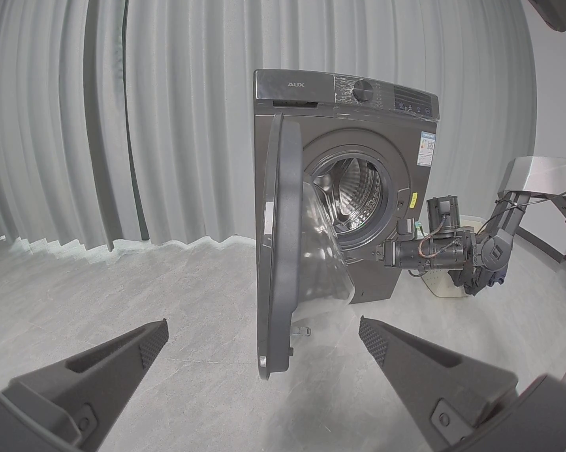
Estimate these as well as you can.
1. Not the pixel distance, the real one: how far is pixel (364, 385) from pixel (116, 208)? Tell me briefly.
Somewhere around 150.7 cm.
2. Not the pixel distance, the real one: how far is pixel (406, 83) from pixel (348, 87)? Tell me briefly.
Somewhere around 92.6 cm.
3. Not the pixel distance, the real one: how far is pixel (246, 384) from pixel (185, 202)? Tell me briefly.
Somewhere around 98.5 cm.
4. distance camera pixel (406, 83)
Tell me briefly.
It's roughly 100.3 cm from the lens.
5. How much further away from here is pixel (419, 323) than pixel (348, 87)? Tell me briefly.
The gap is 26.4 cm.
6. how far away is pixel (246, 384) from the camera in this shot
Tell me briefly.
52.7 cm.
